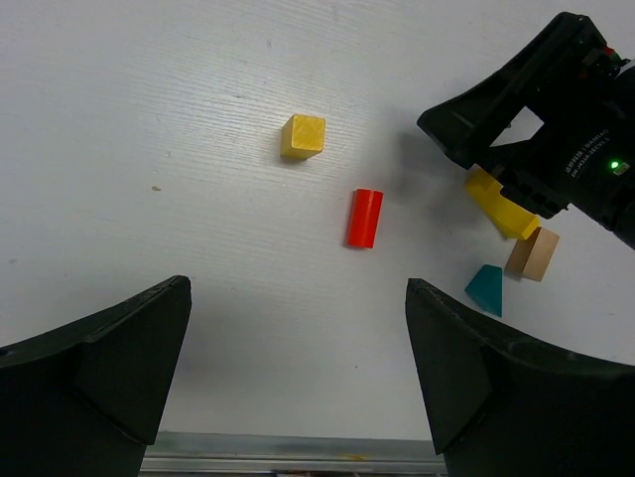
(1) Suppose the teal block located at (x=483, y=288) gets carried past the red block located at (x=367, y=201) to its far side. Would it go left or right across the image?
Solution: Left
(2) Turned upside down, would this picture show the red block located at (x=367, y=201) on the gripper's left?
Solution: Yes
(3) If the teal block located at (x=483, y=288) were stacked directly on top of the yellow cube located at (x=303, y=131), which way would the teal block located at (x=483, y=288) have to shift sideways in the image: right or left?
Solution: Left
